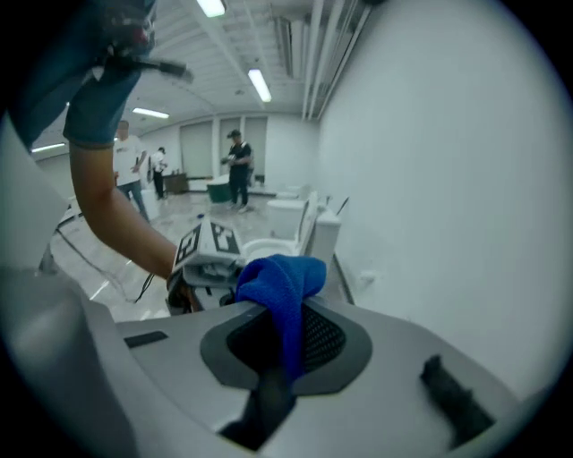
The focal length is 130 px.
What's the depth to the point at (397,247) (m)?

0.52 metres

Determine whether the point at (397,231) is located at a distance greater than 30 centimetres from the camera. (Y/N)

Y

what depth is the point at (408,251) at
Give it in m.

0.44 metres

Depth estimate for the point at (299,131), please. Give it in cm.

275 centimetres

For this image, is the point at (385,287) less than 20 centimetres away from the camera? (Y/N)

N

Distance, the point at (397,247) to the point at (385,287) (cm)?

21 centimetres

